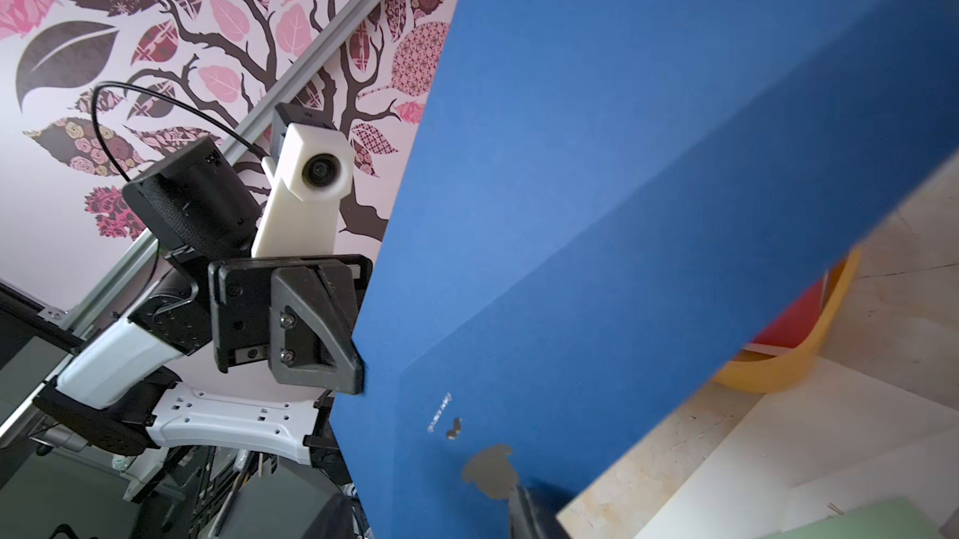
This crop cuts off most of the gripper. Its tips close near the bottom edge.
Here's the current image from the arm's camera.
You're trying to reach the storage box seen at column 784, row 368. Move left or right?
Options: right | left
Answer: right
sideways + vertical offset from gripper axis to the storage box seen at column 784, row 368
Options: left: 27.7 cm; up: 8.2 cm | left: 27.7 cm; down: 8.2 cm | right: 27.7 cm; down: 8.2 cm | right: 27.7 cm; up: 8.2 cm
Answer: right: 27.7 cm; down: 8.2 cm
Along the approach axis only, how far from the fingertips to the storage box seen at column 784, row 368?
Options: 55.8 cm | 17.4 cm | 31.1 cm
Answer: 17.4 cm
